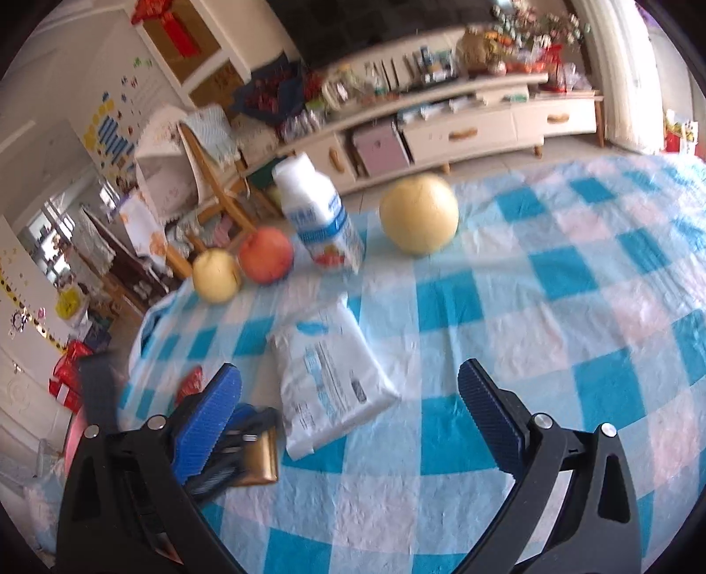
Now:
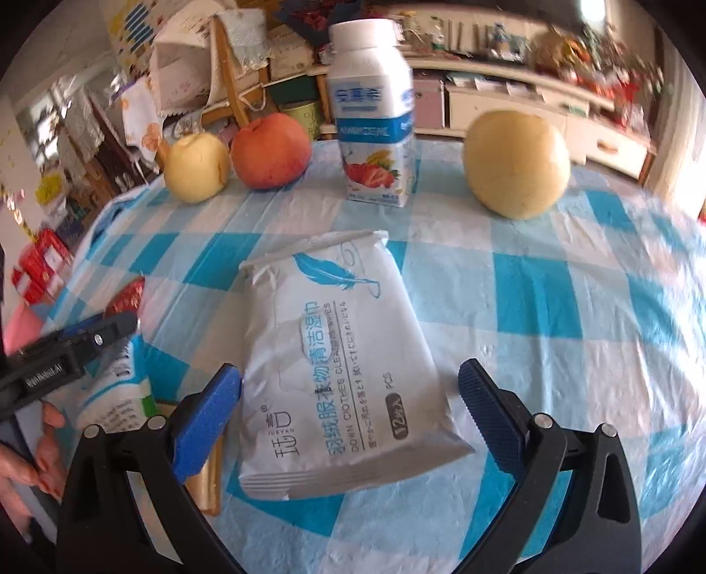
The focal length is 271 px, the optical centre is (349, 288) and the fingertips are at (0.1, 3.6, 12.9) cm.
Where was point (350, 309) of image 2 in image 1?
[328, 344]
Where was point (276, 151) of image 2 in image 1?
[269, 257]
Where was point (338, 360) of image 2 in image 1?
[325, 370]
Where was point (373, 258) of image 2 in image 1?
[337, 313]
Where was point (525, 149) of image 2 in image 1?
[409, 213]
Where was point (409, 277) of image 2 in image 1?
[364, 316]
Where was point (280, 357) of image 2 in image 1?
[296, 377]
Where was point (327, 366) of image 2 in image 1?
[320, 374]
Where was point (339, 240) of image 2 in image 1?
[319, 308]
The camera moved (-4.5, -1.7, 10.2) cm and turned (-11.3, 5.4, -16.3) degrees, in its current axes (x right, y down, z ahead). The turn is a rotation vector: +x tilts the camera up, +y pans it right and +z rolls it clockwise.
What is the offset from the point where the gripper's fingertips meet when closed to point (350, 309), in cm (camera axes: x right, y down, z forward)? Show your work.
Same point in image 1: (328, 344)
Lens distortion: small
With the camera's turn undone = (328, 344) rotated by (11.3, -5.4, 16.3) degrees = (296, 279)
Shift in x = 296 - 350 = -54 px
Pixels from centre = 296 - 349 = -53 px
Depth = (focal length · move right - pixels from centre · move ahead) / shift = (271 · (-4.5) - (-53) · 10.2) / (-54) = (-1219.5 - (-540.6)) / (-54) = -678.9 / (-54) = 12.6 cm
Right of the camera = (x - centre x) · depth / focal length = (350 - 349) · 12.6 / 271 = 0.0 cm
Down from the camera = (y - centre y) · depth / focal length = (309 - 288) · 12.6 / 271 = 1.0 cm
Offset = (right, down, depth) - fingertips = (0.0, 1.0, 12.6) - (0.1, 3.6, 12.9) = (-0.1, -2.6, -0.3) cm
Between the fingers? no
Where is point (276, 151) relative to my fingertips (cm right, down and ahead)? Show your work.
Same point in image 1: (269, 257)
Lens distortion: too large to triangulate
Depth ≈ 20.6 cm
Right of the camera ≈ -6.3 cm
Down from the camera ≈ -11.8 cm
Offset = (right, down, depth) - fingertips = (-6.3, -11.8, 20.6) - (0.1, 3.6, 12.9) = (-6.4, -15.4, 7.7) cm
Between the fingers? no
